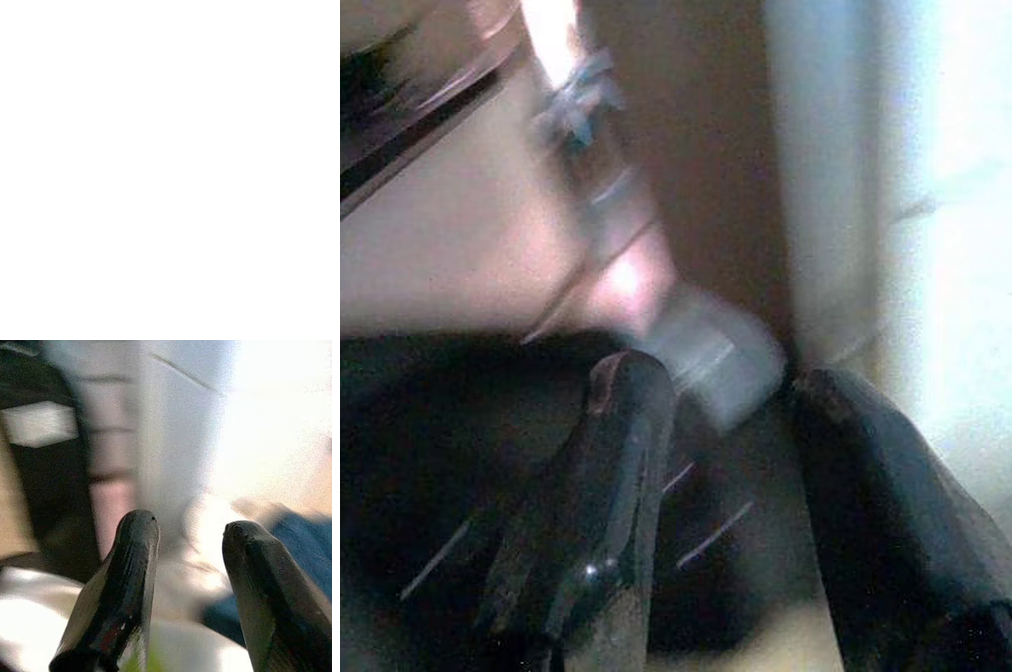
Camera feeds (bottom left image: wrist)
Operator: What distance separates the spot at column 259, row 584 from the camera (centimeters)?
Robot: 6.6 cm.
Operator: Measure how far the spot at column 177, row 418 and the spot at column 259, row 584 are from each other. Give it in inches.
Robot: 8.7 in.
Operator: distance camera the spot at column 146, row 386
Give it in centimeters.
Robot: 29.5 cm.
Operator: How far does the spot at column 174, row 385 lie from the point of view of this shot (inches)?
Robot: 10.1 in.
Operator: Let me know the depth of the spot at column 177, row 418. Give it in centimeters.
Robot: 26.2 cm.
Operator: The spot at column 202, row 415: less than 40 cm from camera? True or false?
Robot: True.
